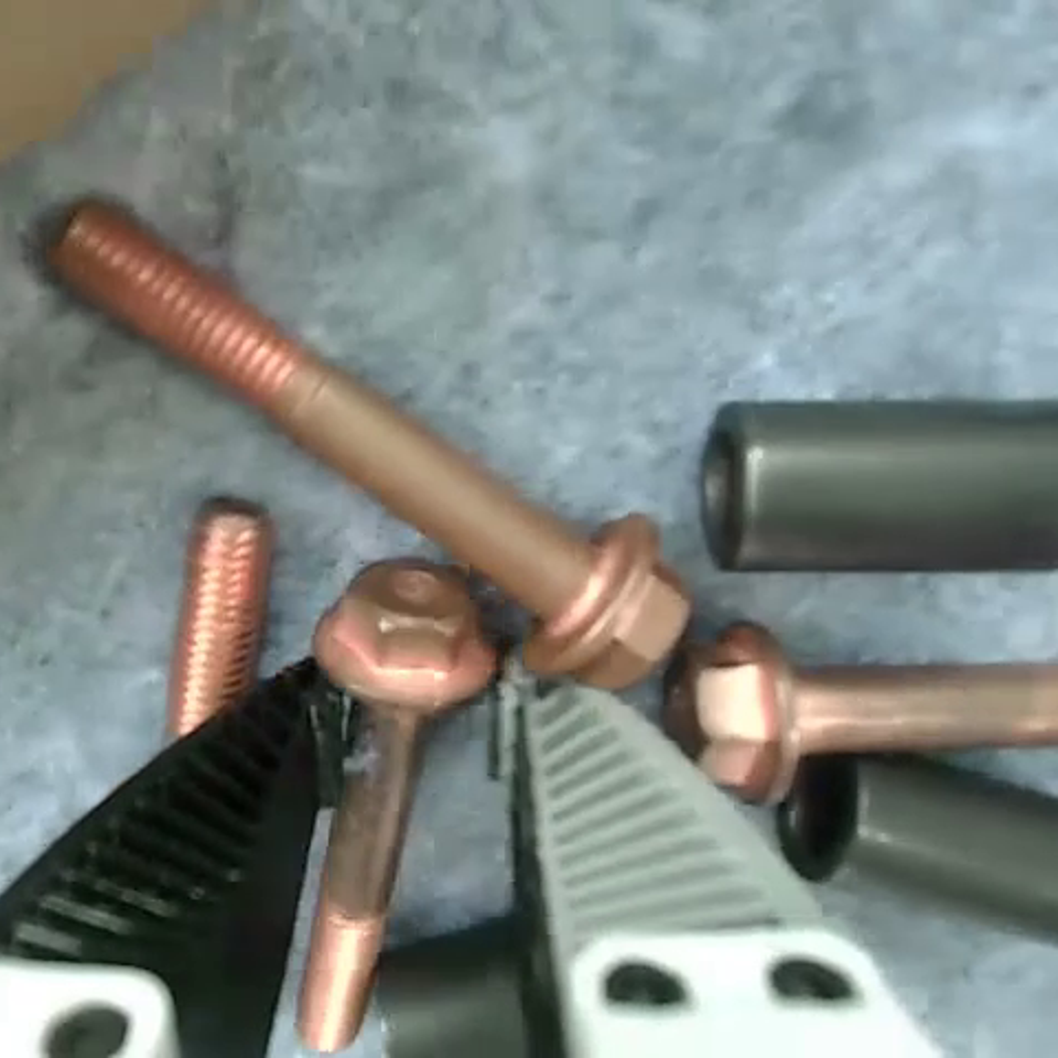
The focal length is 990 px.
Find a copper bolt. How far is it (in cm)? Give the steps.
Position in the image: (743, 715)
Endpoints: (667, 703), (1044, 744)
Span in pixels = √((1044 - 667)² + (744 - 703)²) = 379 px
Real span ≈ 4.2 cm
Distance = focal length · real span / span in pixels = 990 · 4.2 / 379 = 11.0 cm
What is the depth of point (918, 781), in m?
0.113
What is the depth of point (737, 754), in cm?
10.7
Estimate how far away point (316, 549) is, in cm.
11.7
